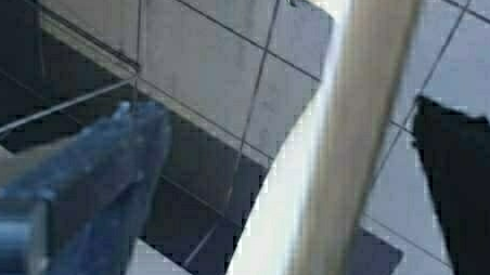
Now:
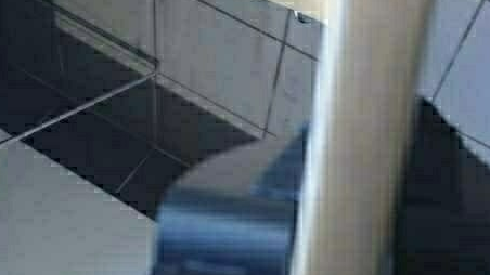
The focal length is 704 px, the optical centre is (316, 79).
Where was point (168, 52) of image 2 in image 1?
[151, 57]
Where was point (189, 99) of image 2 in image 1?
[171, 107]
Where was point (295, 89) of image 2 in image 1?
[275, 98]
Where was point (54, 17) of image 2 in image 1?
[38, 17]
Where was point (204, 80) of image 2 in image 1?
[184, 87]
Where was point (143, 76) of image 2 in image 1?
[123, 80]
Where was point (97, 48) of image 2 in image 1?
[78, 50]
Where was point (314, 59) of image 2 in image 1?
[297, 68]
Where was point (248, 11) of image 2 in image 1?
[233, 16]
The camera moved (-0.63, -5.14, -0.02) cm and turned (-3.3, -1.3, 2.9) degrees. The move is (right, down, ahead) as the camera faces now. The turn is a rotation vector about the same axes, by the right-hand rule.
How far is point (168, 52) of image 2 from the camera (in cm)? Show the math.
Same point in image 1: (151, 57)
Lens distortion: small
Without the rotation = (151, 57) rotated by (3.3, 1.3, -2.9) degrees = (165, 24)
Shift in y = 24 − 52 = -28 px
Pixels from centre = 24 − 79 = -55 px
Depth = (focal length × move down − pixels from centre × move ahead) ÷ shift = (704 × (-5.14) − (-55) × (-0.02)) ÷ (-28) = (-3618.56 − 1.1) ÷ (-28) = -3619.66 ÷ (-28) = 129.3 cm
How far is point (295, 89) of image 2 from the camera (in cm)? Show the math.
Same point in image 1: (275, 98)
Lens distortion: small
Without the rotation = (275, 98) rotated by (3.3, 1.3, -2.9) degrees = (291, 59)
Shift in y = 59 − 89 = -30 px
Pixels from centre = 59 − 79 = -20 px
Depth = (focal length × move down − pixels from centre × move ahead) ÷ shift = (704 × (-5.14) − (-20) × (-0.02)) ÷ (-30) = (-3618.56 − 0.4) ÷ (-30) = -3618.96 ÷ (-30) = 120.6 cm
